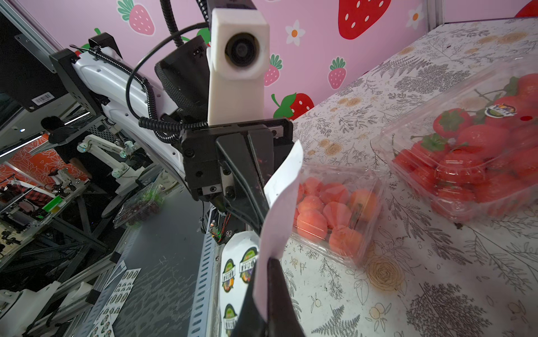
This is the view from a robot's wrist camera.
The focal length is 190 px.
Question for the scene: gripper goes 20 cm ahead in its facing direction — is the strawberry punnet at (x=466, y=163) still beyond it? no
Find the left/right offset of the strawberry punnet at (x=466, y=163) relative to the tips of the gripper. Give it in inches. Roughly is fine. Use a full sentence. With respect to the gripper tips, the lateral displacement of the strawberry punnet at (x=466, y=163) is 9 in to the right.
